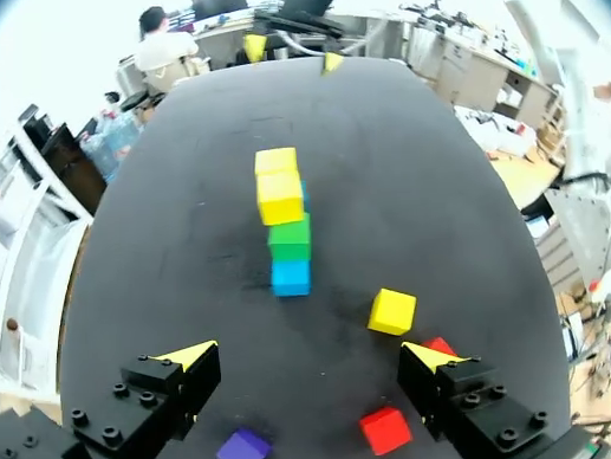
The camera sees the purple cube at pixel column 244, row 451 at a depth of 13 centimetres.
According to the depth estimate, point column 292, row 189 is 19 centimetres from the camera.
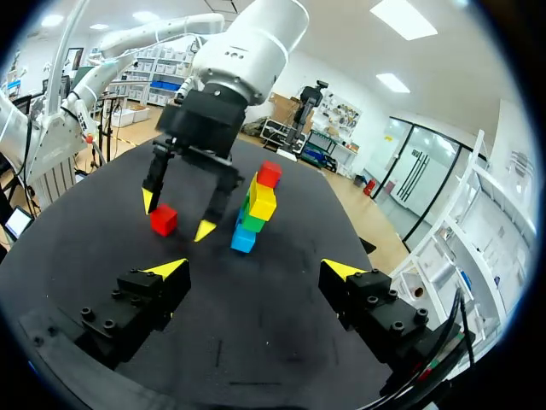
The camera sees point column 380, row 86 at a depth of 305 centimetres.
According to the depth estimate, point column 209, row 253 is 25 centimetres from the camera.
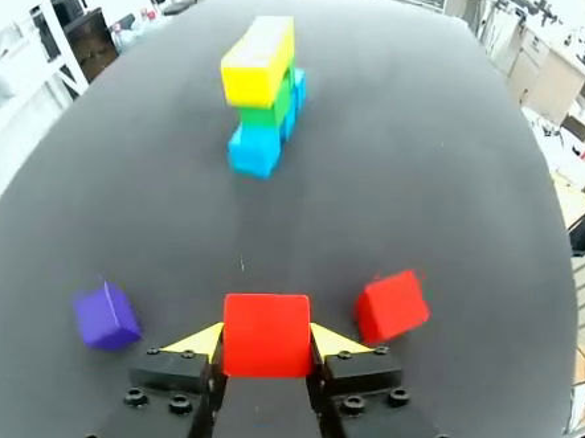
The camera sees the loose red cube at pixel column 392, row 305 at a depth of 14 centimetres.
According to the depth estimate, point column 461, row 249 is 19 centimetres from the camera.
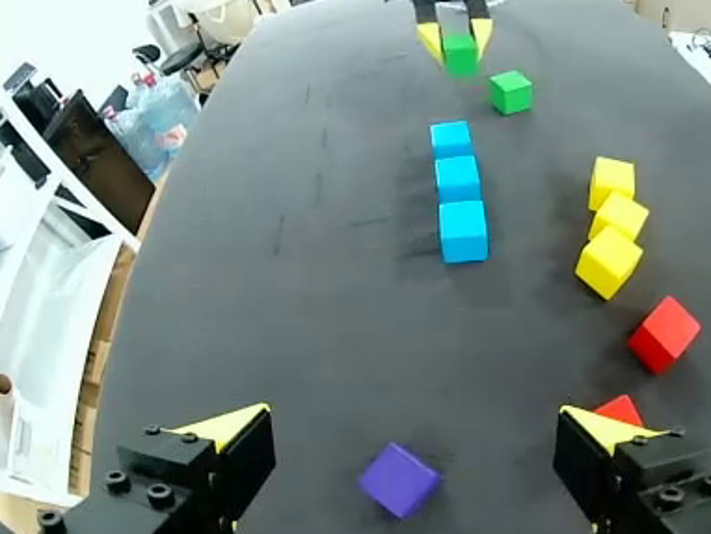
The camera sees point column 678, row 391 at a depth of 17 centimetres.
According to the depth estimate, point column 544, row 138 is 31 centimetres from the camera.
